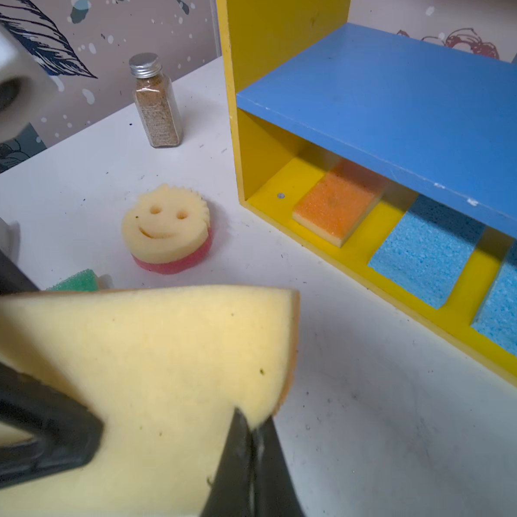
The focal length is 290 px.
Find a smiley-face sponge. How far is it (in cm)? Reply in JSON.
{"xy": [168, 227], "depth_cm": 33.1}
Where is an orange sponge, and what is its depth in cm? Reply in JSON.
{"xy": [338, 201], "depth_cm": 34.4}
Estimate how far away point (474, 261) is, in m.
0.312
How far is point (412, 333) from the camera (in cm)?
28.6
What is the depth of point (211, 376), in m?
0.090
